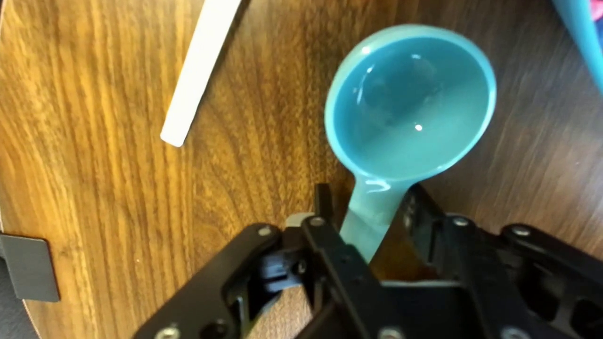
How far from the camera would you say point <269, 53> is? In cm, please. Number only.
15.4
What's the depth of point <558, 40> in this frame? In cm, please. Number only.
15.1
Quick one: depth of point <299, 76>? In cm, please. Number only.
15.8
How much further from the camera does point <33, 218> appear to be than point <252, 52>? In cm, please. Number only.
4.2
Camera-to-point <529, 49> range? In cm, please. Number only.
15.2
distance camera point <296, 314>
In cm, please. Number only.
22.6
Now find how far point <296, 314> is from point <252, 52>. In cm, please. Number only.
16.4
